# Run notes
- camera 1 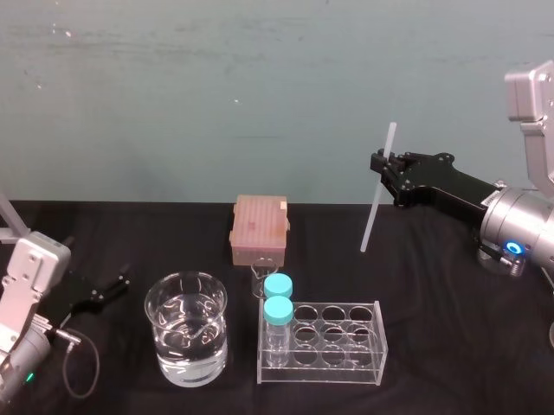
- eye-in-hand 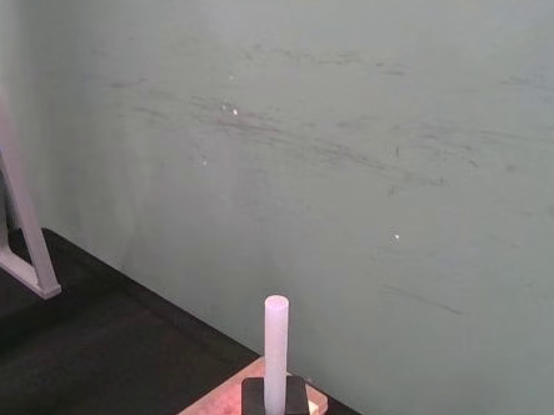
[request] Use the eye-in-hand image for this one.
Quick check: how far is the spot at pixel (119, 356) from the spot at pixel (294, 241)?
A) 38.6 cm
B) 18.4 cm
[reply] A)
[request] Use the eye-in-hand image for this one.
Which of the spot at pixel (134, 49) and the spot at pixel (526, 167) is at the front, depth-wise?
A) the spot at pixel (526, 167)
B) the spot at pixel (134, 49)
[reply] A)
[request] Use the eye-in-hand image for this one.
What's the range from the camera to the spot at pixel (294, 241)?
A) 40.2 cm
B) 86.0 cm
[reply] B)
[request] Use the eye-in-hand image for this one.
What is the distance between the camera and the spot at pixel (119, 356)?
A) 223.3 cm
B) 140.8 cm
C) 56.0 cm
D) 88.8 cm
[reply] C)
